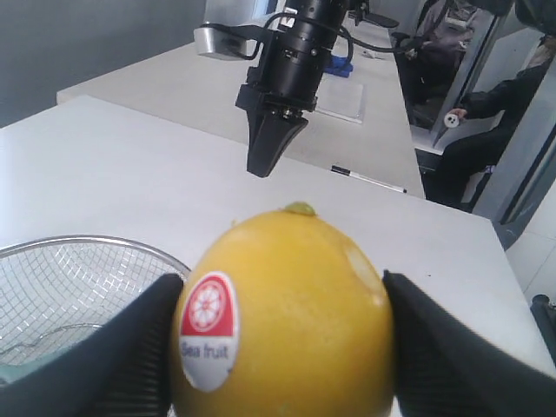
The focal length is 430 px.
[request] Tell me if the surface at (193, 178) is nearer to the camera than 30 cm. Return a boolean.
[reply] false
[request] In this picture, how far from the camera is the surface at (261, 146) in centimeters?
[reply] 40.9
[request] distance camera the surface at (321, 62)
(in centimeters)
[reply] 39.6
